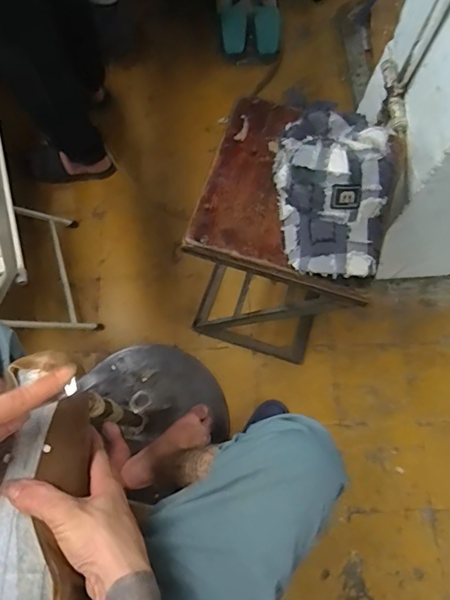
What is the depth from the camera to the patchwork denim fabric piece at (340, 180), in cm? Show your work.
Edges: (332, 107), (333, 279)
Actual size across the view ~ 25.0 cm
Size in pixels = sqrt((333 - 332)**2 + (279 - 107)**2) = 172 px
Focal length ~ 450 px
Depth = focal length * actual size / size in pixels = 450 * 25.0 / 172 = 65.4 cm
